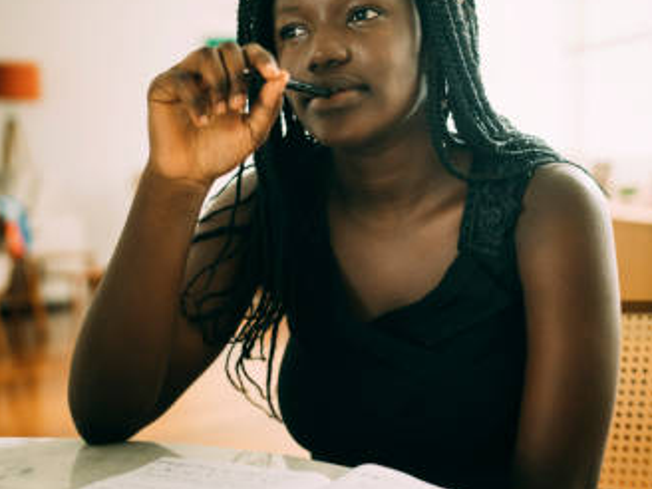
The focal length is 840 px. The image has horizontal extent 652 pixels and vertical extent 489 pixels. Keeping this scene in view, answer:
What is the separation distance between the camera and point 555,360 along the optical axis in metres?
0.91

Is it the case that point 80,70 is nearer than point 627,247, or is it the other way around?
point 627,247

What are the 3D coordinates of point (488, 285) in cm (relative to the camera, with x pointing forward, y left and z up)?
(100, -19, -5)

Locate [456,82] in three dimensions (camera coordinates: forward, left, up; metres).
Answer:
(1.07, -0.17, 0.21)

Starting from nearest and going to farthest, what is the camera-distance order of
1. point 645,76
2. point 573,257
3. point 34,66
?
point 573,257 → point 645,76 → point 34,66

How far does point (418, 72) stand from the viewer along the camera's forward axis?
1.07 meters

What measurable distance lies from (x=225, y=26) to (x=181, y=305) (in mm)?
5874

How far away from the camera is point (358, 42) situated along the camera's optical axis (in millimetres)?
994

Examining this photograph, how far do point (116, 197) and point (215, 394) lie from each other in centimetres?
317

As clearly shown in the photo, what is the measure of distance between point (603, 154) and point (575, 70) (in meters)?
0.55

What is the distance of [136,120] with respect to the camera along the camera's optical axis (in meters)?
6.37

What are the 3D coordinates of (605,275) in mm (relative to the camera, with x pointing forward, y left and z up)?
(936, -310, -34)

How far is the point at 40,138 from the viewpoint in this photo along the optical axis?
242 inches

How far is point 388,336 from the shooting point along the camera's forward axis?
1.01 meters

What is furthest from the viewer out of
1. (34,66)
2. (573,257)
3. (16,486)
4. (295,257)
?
(34,66)

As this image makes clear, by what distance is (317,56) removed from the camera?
988mm

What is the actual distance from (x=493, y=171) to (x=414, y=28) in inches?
8.1

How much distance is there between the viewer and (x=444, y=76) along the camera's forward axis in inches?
42.9

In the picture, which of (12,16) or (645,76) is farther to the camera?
(12,16)

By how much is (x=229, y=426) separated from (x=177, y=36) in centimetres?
414

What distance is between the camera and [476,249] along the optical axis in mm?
1014

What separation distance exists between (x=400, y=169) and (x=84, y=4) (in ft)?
18.6

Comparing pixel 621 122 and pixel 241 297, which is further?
pixel 621 122
